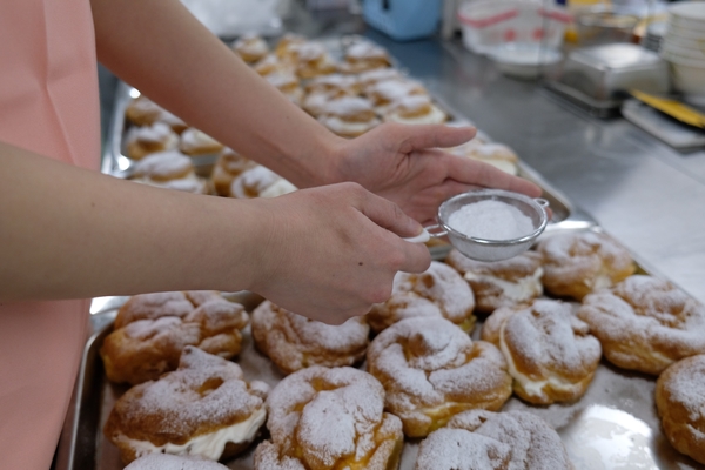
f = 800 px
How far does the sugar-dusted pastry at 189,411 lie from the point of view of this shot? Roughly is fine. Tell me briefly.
46 cm.

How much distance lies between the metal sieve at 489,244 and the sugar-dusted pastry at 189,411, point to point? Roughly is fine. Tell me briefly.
20 cm

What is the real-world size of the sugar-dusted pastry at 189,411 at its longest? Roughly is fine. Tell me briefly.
Somewhere around 9 cm.

